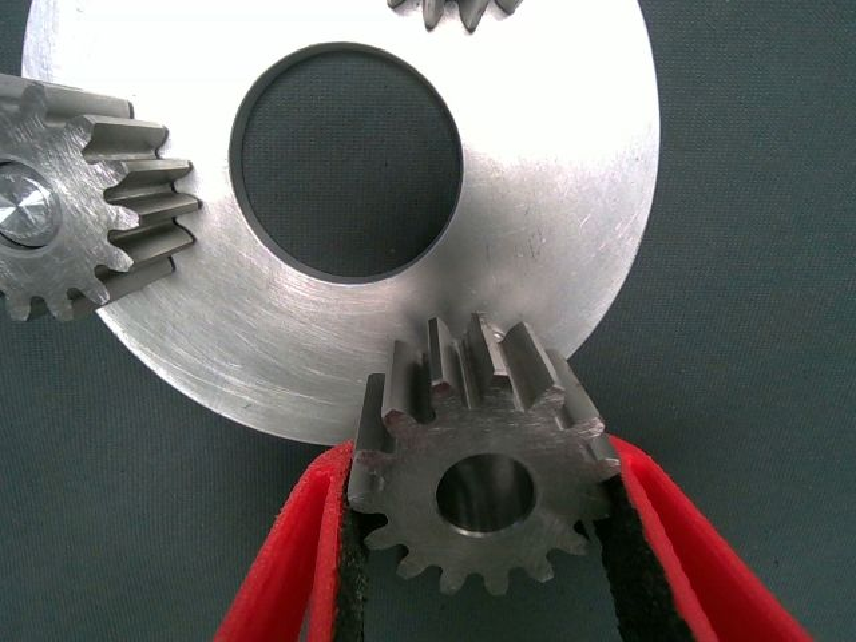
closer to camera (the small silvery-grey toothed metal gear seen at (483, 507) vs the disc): The small silvery-grey toothed metal gear.
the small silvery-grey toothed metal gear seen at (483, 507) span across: 1.5 in.
